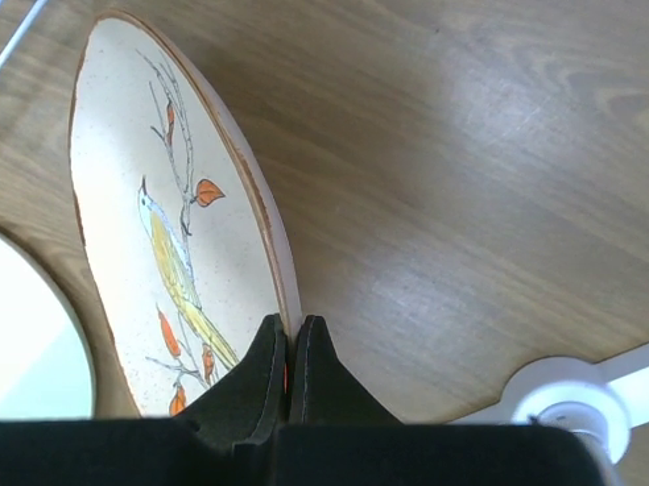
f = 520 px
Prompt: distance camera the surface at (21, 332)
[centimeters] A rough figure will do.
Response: Maybe 32 cm.

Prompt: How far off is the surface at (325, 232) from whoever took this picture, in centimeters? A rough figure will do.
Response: I'd estimate 28 cm.

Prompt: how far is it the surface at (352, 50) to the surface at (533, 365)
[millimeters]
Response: Approximately 187 mm.

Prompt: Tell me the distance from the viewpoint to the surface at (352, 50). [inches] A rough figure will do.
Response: Maybe 10 in.

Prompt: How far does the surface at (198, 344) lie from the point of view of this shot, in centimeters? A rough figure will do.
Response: I'd say 22 cm.

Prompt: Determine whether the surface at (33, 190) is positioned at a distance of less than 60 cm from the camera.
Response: yes

